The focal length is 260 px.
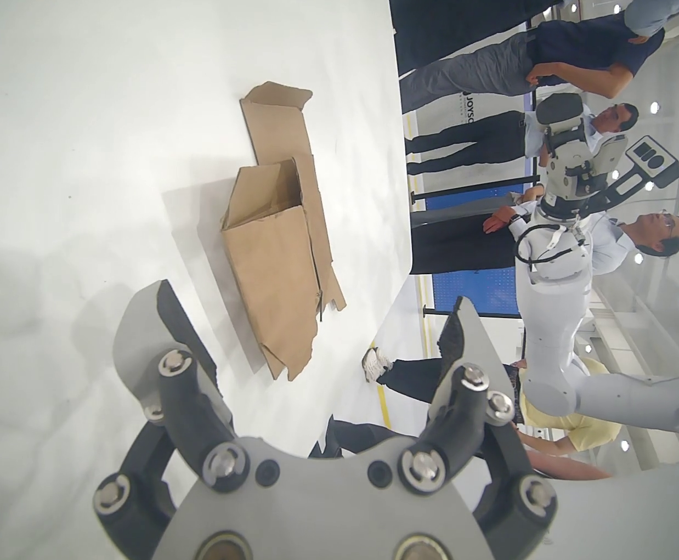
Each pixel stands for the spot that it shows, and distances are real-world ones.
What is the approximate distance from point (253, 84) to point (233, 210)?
121 mm

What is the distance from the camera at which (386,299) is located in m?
0.512

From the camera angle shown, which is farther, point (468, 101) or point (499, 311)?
point (499, 311)

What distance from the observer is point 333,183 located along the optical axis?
0.313m

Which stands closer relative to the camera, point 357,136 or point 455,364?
point 455,364

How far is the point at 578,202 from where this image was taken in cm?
35.9

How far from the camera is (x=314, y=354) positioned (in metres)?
0.286

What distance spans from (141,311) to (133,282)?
5.7 cm

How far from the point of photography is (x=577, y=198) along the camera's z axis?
1.151 feet

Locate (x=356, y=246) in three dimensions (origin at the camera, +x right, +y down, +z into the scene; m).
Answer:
(0.024, -0.047, 0.379)

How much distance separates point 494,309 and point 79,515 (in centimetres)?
360.6

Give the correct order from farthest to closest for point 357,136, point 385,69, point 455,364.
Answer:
point 385,69
point 357,136
point 455,364

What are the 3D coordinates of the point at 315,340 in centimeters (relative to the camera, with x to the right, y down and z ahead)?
(-2.7, 6.6, 28.5)

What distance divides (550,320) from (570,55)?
1.488m

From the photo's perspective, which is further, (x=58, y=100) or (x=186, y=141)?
(x=186, y=141)

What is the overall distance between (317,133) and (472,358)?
27.3 cm

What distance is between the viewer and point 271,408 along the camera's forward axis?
22.2 centimetres

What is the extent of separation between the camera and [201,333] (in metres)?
0.161

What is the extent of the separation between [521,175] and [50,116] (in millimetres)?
3125

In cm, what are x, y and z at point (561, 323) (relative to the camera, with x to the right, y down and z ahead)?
(40.3, 7.8, 47.2)

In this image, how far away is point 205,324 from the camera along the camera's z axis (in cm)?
16.5

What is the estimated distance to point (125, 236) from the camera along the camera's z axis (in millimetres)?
123

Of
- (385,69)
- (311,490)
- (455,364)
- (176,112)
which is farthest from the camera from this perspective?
(385,69)
